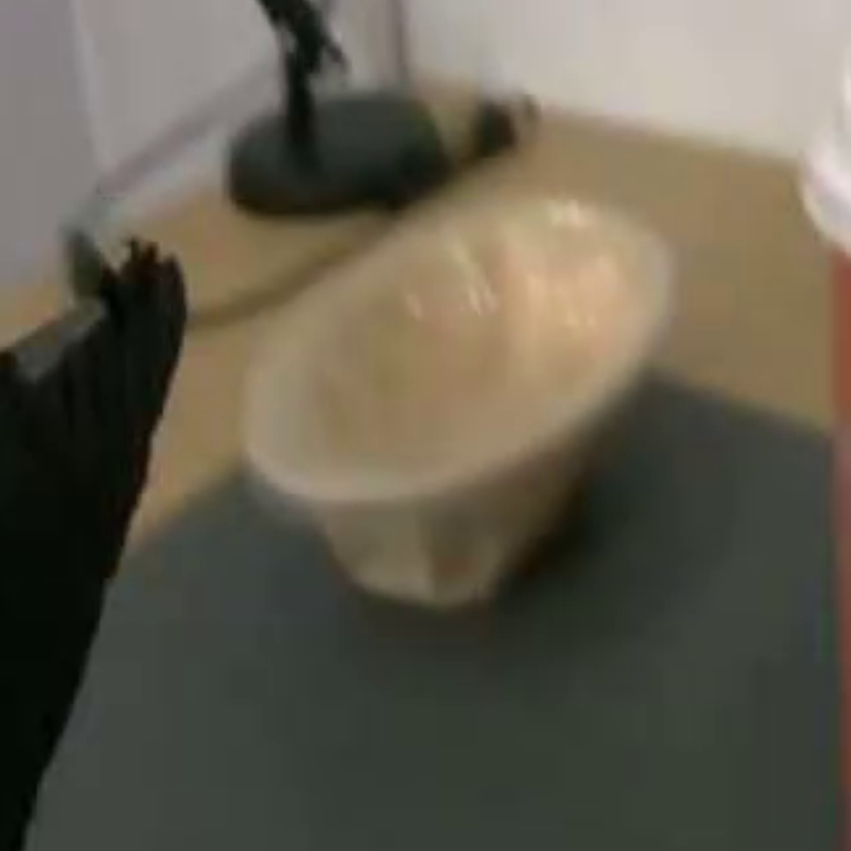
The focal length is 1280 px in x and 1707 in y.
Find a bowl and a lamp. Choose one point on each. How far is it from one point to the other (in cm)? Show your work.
Bowl: at (434, 400), depth ≈ 55.9 cm
Lamp: at (337, 151), depth ≈ 81.2 cm
Difference in the image plane ≈ 14.3 cm
Depth difference = 81.2 - 55.9 = 25.3 cm
Distance = √(difference in the image plane² + depth difference²) = √(14.3² + 25.3²) = 29.1 cm
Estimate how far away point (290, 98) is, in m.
0.848
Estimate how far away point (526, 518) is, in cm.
47.9
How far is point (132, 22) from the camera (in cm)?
117.8
